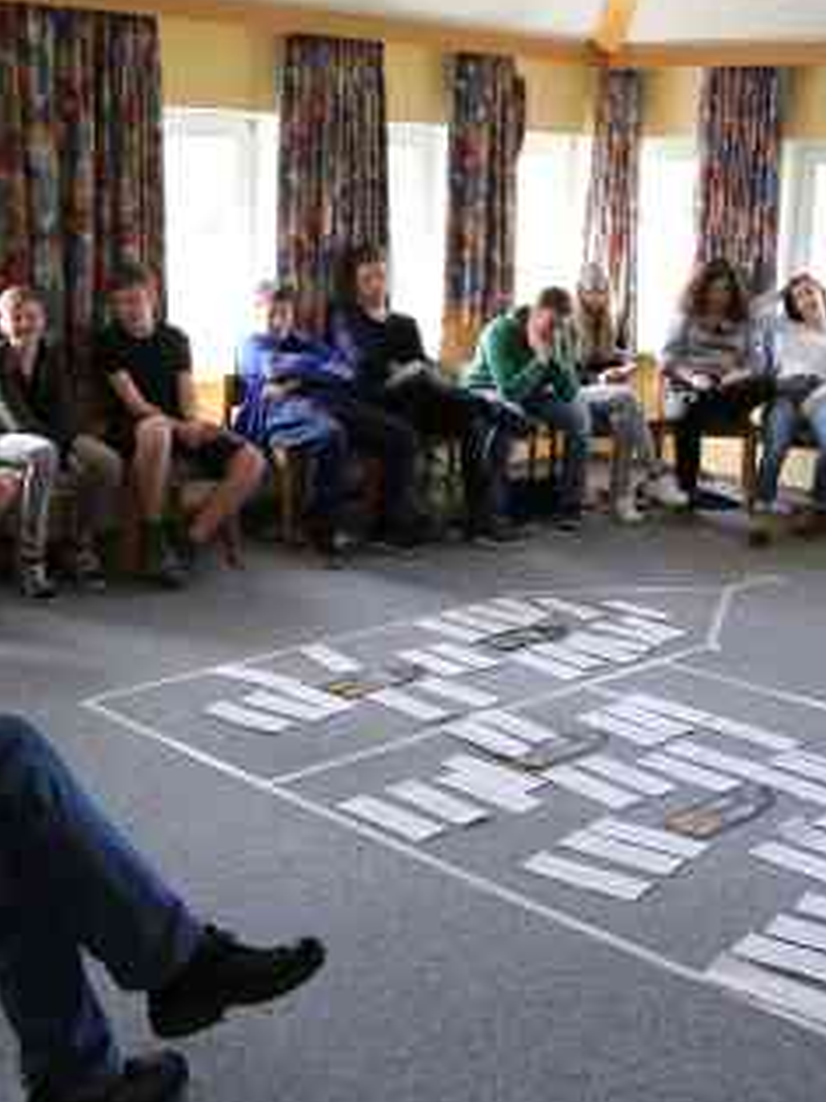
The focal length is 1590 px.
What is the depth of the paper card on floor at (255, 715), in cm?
468.0
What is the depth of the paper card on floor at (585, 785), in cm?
425.8
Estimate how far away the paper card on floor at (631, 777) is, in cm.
435.0
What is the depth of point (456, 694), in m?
4.996
